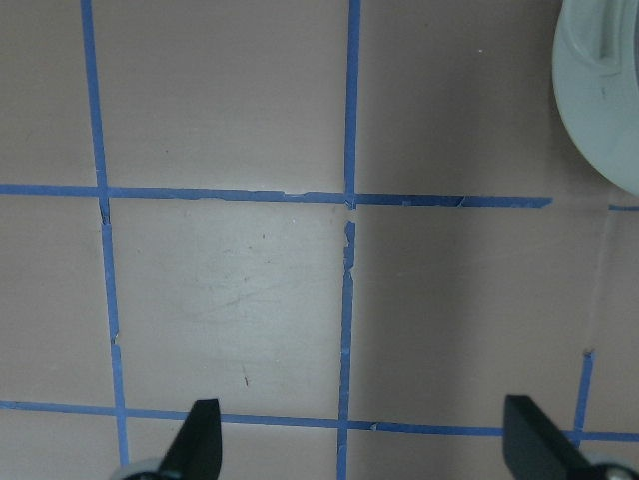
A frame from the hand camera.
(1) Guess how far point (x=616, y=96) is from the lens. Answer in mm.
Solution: around 337 millimetres
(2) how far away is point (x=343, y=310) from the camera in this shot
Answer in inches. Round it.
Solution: around 18 inches
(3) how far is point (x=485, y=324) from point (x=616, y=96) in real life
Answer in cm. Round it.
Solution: around 23 centimetres
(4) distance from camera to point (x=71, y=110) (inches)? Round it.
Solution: around 17 inches
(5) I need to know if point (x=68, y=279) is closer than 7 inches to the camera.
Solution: no
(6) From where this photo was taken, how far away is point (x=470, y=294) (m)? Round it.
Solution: around 0.45 metres
